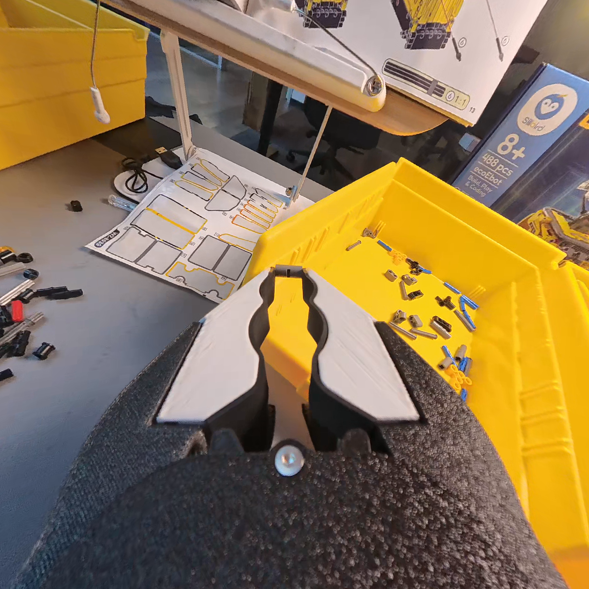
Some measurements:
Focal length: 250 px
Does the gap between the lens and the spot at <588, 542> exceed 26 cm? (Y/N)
N
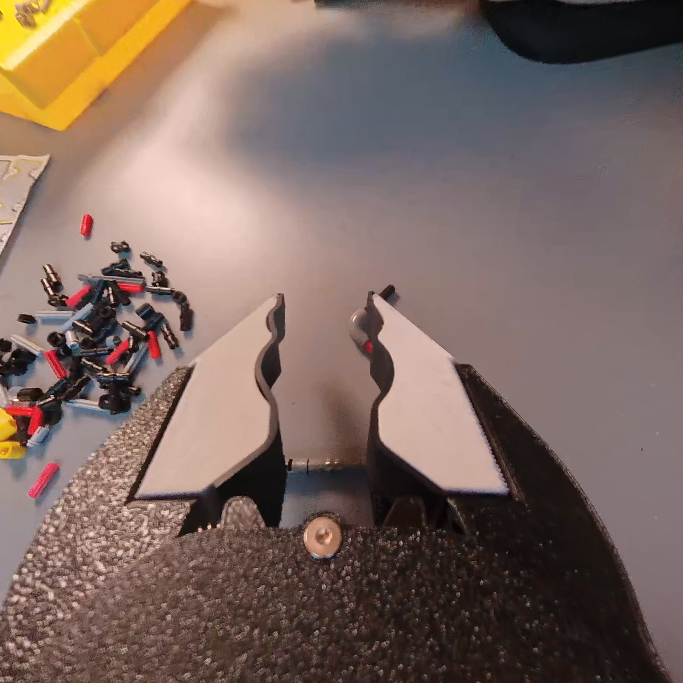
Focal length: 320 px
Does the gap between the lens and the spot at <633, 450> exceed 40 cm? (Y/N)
N
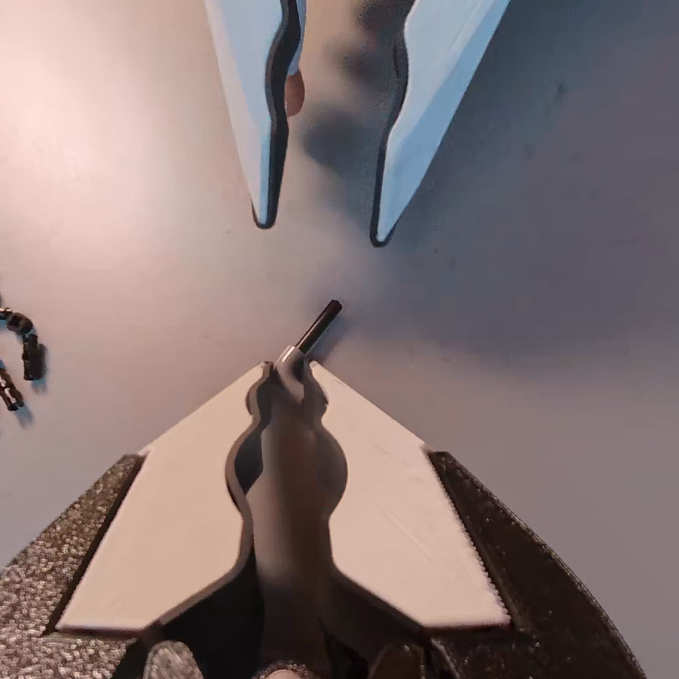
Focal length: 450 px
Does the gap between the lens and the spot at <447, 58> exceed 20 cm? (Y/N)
N
